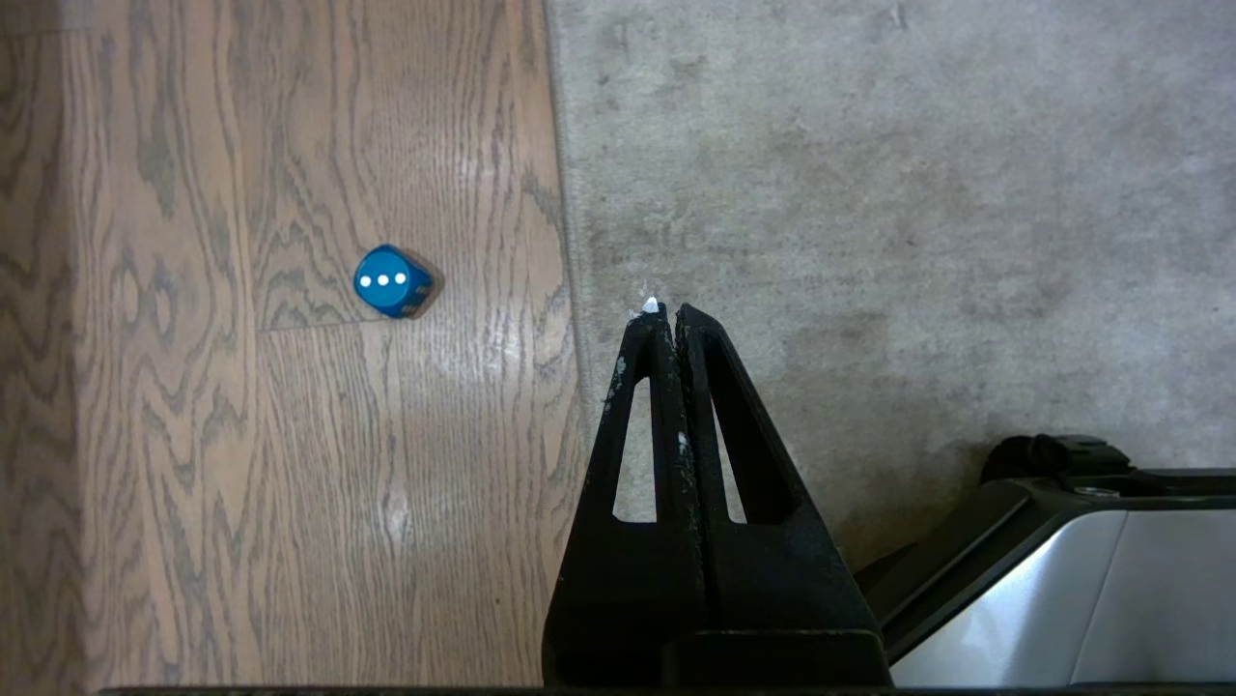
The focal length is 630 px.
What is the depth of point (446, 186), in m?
0.57
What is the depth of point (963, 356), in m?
0.56
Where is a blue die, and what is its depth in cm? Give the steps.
Position in the image: (392, 283)
Edges: (361, 260), (420, 304)
Apparent size = sqrt((420 - 361)**2 + (304 - 260)**2) = 74 px
True size ~ 5.9 cm
Depth = focal length * true size / apparent size = 630 * 5.9 / 74 = 50.2 cm
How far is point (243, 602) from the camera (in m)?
0.58
